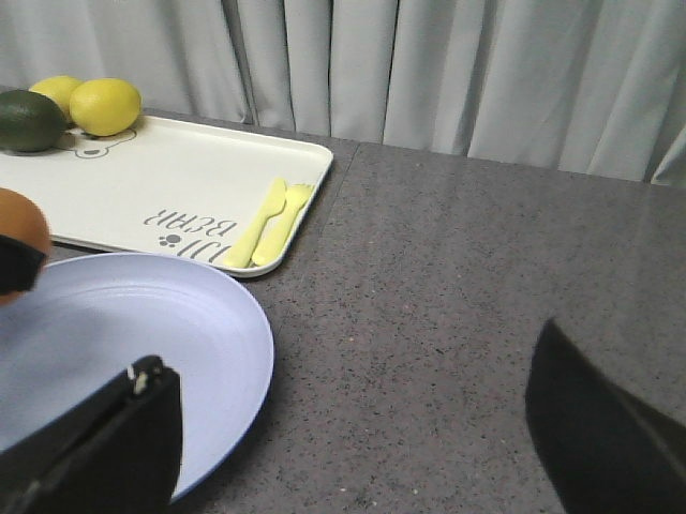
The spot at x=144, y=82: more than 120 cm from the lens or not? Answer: No
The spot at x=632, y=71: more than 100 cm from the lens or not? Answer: No
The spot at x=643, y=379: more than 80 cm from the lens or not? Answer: No
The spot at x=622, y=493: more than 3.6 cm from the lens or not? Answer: Yes
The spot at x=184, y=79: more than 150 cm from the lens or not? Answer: No
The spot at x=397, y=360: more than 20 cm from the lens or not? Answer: Yes
